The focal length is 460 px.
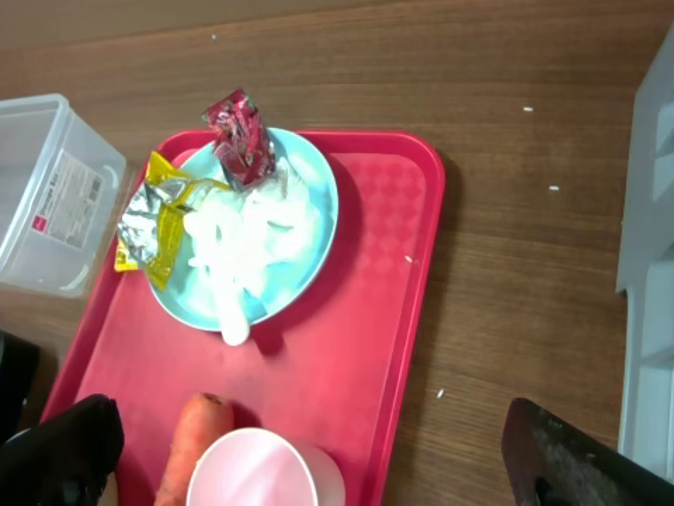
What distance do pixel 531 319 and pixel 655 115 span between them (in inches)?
5.49

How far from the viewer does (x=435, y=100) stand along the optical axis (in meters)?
0.386

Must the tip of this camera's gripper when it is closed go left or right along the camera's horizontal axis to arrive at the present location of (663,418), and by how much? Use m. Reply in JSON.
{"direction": "right", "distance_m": 0.149}

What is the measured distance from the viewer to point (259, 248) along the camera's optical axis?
37.5 cm

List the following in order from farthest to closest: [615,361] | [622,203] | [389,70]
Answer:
[389,70], [622,203], [615,361]

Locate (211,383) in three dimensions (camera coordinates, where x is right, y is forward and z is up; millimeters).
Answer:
(-100, 355, -103)

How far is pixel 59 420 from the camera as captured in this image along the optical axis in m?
0.074

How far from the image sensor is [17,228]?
1.168ft

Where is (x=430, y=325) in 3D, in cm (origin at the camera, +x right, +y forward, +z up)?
(6.4, 32.1, -5.0)

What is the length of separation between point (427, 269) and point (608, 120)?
167 mm

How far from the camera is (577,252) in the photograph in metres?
0.309

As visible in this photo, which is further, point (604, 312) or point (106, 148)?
point (106, 148)

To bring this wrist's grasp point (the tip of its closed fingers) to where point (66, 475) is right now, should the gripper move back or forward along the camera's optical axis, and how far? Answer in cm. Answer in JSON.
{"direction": "back", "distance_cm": 2.1}

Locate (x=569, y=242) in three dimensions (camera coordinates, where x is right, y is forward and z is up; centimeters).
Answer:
(15.4, 31.2, 0.7)

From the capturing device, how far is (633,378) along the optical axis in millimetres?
234

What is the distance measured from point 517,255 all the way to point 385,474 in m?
0.169

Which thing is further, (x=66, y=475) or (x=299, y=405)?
(x=299, y=405)

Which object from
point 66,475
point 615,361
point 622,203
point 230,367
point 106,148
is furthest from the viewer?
point 106,148

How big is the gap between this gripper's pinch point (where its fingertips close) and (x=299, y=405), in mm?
244

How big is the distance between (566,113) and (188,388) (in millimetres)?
358

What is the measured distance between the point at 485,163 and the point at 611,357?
157mm

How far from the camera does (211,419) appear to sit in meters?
0.308

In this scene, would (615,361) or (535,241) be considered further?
(535,241)

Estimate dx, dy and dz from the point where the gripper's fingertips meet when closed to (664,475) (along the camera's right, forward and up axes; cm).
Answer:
(14.2, 10.2, -5.8)

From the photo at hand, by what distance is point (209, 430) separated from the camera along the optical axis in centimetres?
30.7

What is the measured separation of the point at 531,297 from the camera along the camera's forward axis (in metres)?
0.307

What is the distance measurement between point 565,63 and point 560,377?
0.779 feet
